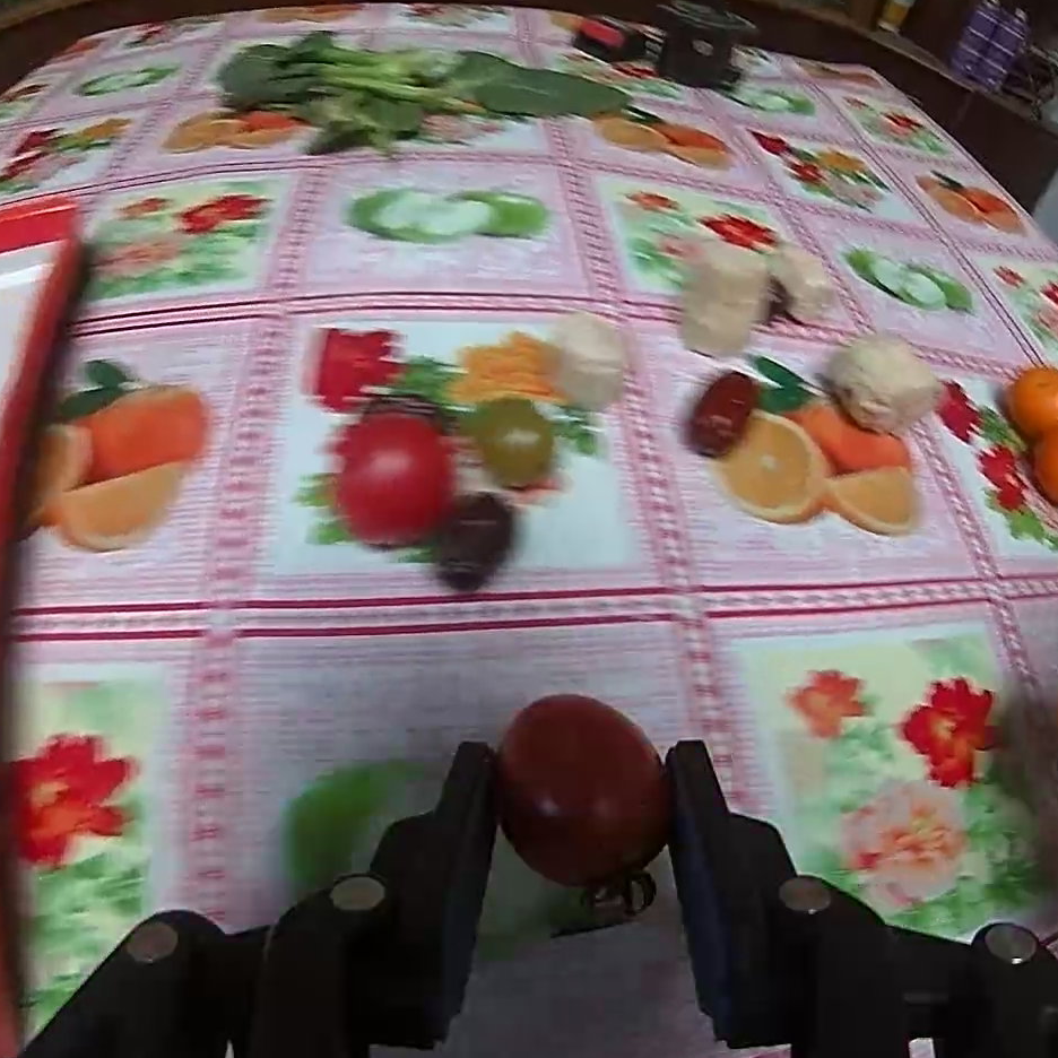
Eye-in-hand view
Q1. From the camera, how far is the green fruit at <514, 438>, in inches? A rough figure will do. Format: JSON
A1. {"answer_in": 7}

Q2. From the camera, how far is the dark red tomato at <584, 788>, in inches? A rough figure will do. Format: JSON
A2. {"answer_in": 4}

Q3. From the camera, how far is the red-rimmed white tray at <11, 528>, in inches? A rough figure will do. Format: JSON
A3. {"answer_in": 6}

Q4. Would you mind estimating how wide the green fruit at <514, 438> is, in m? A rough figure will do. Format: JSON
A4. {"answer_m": 0.02}

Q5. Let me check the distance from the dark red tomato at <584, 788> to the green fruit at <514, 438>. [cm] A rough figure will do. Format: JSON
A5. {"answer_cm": 11}

